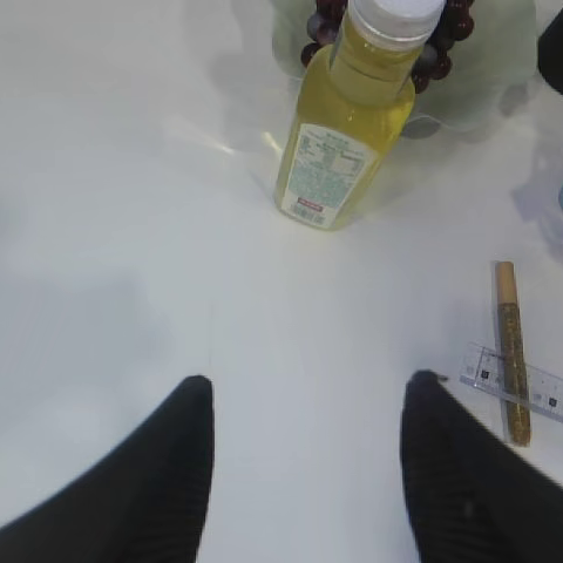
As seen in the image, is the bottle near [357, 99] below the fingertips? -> Nope
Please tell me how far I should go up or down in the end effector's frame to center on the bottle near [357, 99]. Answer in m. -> up: 0.045
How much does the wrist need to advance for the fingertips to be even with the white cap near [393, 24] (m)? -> 0.166
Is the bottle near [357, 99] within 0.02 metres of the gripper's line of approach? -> Nope
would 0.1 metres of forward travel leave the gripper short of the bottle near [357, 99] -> Yep
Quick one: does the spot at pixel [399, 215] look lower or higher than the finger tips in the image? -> Higher
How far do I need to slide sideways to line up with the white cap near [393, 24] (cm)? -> right: 3.7
